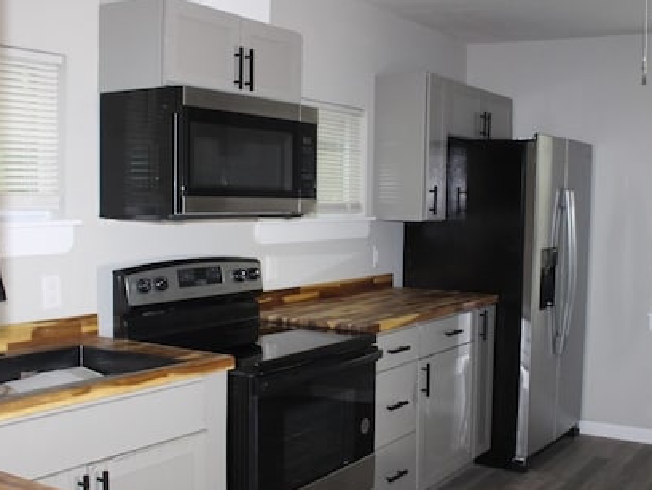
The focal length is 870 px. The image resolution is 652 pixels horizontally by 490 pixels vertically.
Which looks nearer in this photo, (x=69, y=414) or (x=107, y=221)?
(x=69, y=414)

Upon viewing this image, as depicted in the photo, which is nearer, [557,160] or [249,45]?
[249,45]

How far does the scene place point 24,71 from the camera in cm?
289

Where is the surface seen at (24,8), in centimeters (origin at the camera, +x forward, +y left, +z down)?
(285, 95, -75)

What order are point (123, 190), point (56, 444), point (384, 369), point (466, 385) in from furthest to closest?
point (466, 385), point (384, 369), point (123, 190), point (56, 444)

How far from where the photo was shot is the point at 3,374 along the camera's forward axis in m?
2.75

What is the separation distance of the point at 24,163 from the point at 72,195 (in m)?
0.20

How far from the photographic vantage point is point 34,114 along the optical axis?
294cm

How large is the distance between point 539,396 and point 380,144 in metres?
1.63

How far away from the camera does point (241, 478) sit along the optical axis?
2.81m

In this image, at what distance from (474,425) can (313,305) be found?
113cm

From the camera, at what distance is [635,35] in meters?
5.20

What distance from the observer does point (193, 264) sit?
3411 mm

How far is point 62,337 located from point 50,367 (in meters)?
0.14

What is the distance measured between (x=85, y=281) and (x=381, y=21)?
2.43 meters

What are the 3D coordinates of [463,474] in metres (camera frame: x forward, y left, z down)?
(4.54, -0.72, 1.21)

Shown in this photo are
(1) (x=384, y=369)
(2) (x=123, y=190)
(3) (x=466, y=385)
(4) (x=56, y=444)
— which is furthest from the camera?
(3) (x=466, y=385)

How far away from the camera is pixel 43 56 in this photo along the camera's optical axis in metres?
2.94

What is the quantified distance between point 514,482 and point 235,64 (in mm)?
2591

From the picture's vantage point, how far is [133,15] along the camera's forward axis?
3028 millimetres

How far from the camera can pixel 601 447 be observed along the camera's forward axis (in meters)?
5.09

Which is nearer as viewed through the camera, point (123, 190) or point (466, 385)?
point (123, 190)

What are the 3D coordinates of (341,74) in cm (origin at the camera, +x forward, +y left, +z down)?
(444, -8, -86)
